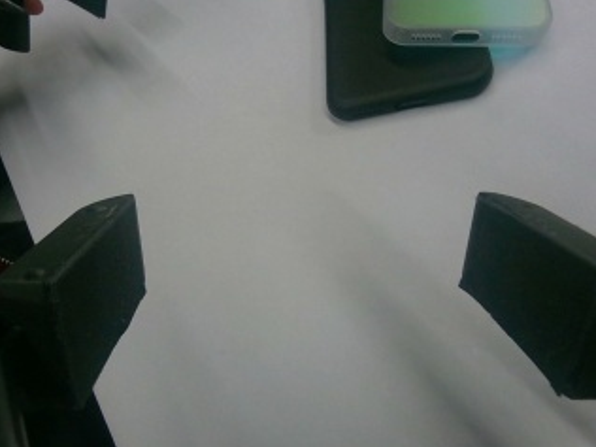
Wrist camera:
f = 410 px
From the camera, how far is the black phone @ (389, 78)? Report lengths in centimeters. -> 20.3
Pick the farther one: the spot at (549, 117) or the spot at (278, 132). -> spot at (278, 132)
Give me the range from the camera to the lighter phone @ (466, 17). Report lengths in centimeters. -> 19.4
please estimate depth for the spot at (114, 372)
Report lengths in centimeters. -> 17.9
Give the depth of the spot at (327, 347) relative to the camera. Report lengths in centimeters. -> 15.7
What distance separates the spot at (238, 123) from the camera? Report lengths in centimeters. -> 23.4
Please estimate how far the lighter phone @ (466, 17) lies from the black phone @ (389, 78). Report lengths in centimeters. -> 4.3
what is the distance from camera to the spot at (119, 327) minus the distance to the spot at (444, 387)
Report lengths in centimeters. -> -5.6
